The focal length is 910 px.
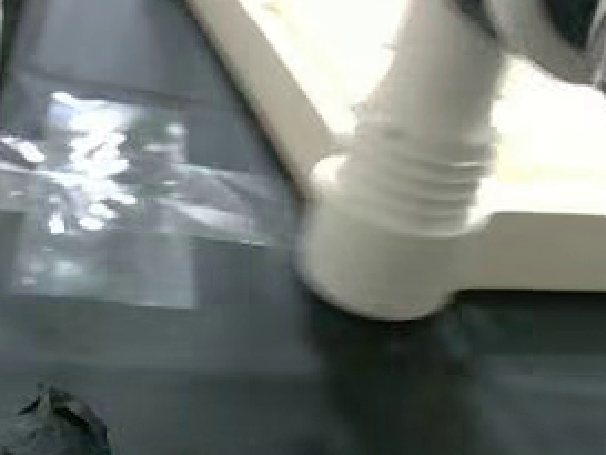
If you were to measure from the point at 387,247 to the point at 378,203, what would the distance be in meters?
0.015

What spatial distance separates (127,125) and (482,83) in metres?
0.178

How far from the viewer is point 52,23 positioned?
1.544ft

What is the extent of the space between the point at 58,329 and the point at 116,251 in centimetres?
4.8

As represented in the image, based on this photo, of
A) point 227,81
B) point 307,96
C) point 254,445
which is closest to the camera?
point 254,445

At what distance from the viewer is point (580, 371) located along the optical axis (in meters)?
0.304

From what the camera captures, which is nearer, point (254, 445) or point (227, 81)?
point (254, 445)

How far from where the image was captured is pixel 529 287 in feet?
1.102

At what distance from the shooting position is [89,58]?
443mm

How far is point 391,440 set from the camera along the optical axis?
0.252 m

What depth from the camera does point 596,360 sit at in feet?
1.021

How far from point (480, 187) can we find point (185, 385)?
116 millimetres

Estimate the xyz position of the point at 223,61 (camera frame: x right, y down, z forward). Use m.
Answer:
(-0.040, -0.086, 0.478)

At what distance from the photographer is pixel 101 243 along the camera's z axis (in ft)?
1.011

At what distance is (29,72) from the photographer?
0.415 m

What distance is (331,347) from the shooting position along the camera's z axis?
11.24 inches

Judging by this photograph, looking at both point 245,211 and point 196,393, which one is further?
point 245,211

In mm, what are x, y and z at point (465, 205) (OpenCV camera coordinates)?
(52, -7, 288)

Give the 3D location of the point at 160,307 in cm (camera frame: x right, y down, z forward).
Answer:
(-4.5, 2.5, 28.5)

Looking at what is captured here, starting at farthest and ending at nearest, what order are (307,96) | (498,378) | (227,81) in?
(227,81) → (307,96) → (498,378)

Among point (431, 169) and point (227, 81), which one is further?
point (227, 81)

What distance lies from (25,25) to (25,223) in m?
0.186
